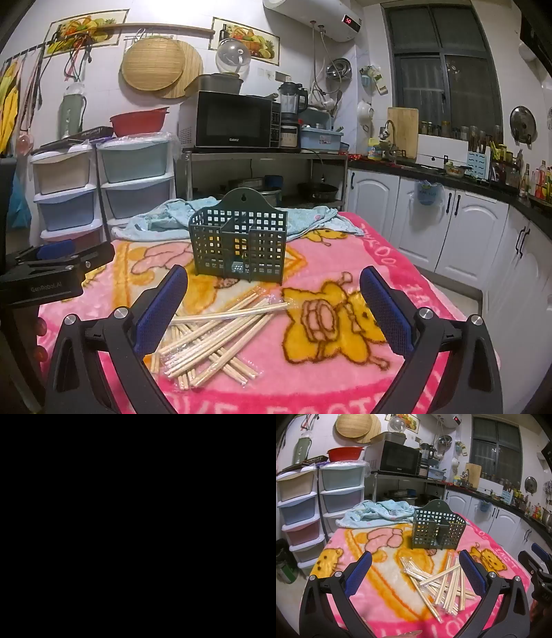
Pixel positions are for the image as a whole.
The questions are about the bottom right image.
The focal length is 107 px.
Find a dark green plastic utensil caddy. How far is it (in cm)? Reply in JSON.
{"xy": [437, 527], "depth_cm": 34.4}
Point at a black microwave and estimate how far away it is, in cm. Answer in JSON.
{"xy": [397, 459], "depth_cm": 73.9}
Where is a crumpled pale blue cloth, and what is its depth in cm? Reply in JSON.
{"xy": [378, 513], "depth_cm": 49.6}
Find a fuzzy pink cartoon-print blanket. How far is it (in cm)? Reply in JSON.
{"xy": [383, 600], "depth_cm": 17.5}
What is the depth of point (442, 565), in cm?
29.8
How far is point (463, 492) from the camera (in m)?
1.380
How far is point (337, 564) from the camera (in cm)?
22.7
